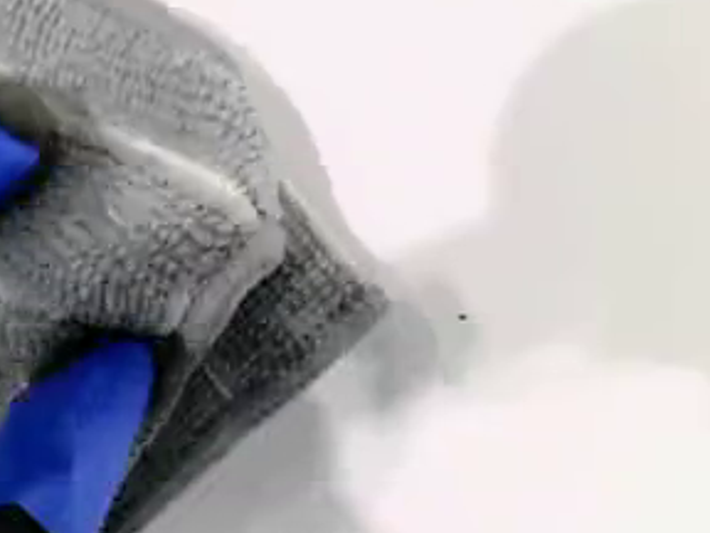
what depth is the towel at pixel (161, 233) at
14.4 centimetres.
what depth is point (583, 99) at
14.7 centimetres.
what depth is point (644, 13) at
14.1 centimetres.
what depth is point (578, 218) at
15.5 centimetres.
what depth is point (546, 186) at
15.3 centimetres.
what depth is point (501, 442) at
17.3 centimetres.
